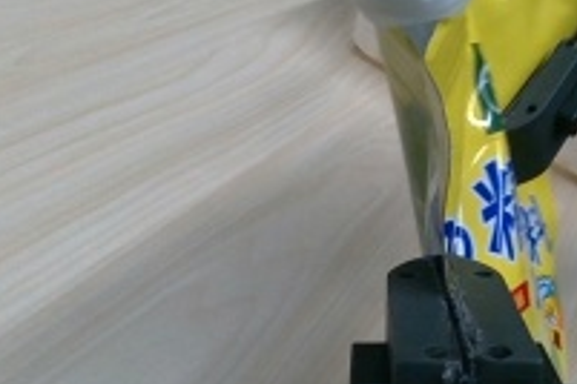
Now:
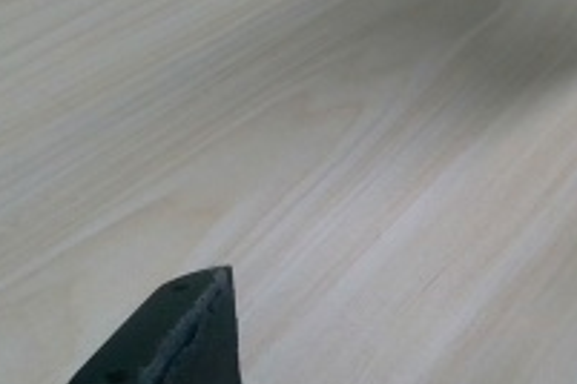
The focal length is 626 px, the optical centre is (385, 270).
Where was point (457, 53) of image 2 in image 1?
[345, 243]
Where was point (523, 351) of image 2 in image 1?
out of view
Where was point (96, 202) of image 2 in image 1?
out of view
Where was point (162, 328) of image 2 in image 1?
on the gripper
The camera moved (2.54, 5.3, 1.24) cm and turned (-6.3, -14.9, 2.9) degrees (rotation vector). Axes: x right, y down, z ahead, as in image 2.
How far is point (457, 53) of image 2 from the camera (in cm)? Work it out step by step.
Match in image 1: (345, 243)
Lens distortion: small
With the camera's turn undone = (345, 243) rotated by (6.3, 14.9, -2.9) degrees = (507, 170)
Parallax in y = 170 - 53 = 117 px
Pixels from centre = 170 - 270 = -100 px
Depth = (focal length × move down - pixels from centre × move ahead) / parallax = (626 × 5.3 - (-100) × 1.24) / 117 = (3317.8 - (-124)) / 117 = 3441.8 / 117 = 29.4 cm
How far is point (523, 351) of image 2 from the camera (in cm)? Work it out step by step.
Match in image 1: out of view, so can't triangulate
Depth by eye ≈ 19.7 cm
